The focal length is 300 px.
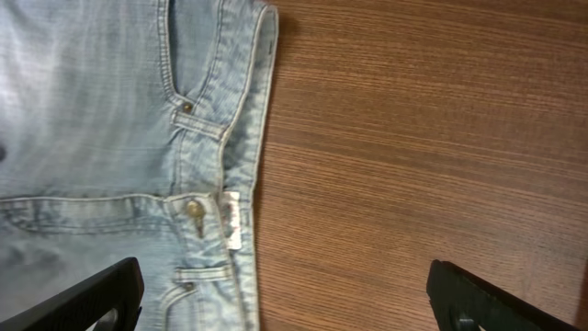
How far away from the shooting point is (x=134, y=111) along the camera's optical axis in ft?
0.925

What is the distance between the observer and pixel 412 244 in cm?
23.7

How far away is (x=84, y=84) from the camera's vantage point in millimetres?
292

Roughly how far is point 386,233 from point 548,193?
121 mm

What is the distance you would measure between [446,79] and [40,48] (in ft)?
1.265

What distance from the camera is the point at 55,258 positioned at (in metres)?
0.302

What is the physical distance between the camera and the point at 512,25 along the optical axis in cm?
22.1

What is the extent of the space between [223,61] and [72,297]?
23.3cm

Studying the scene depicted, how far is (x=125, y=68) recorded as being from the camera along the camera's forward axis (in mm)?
283

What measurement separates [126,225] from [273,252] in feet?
0.481

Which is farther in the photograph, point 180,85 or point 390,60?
point 180,85

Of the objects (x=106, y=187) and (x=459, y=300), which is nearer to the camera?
(x=459, y=300)

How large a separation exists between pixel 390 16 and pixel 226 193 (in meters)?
0.201

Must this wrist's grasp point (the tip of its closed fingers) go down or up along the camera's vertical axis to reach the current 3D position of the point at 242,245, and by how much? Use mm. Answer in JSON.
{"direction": "down", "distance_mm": 37}

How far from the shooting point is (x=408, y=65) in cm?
23.5

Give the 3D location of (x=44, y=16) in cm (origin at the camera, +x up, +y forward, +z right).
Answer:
(15.0, 29.9, -24.9)

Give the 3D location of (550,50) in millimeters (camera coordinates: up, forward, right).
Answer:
(84, 217, 190)

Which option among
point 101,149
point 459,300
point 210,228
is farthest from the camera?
point 101,149

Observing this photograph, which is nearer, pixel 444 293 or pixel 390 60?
pixel 444 293

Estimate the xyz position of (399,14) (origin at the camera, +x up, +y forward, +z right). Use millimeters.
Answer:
(120, 236, 86)

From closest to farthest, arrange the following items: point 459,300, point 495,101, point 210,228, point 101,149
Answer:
point 459,300 → point 495,101 → point 210,228 → point 101,149

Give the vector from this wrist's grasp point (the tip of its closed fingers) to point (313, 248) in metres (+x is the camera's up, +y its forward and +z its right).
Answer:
(-0.036, 0.157, 0.019)

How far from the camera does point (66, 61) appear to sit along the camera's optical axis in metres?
0.295

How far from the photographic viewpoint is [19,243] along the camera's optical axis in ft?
1.015

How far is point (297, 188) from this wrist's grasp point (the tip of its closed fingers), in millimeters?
160

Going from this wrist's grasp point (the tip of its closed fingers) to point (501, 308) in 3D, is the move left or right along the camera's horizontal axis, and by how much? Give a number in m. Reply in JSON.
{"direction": "right", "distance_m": 0.047}

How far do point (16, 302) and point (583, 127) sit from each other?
1.767ft
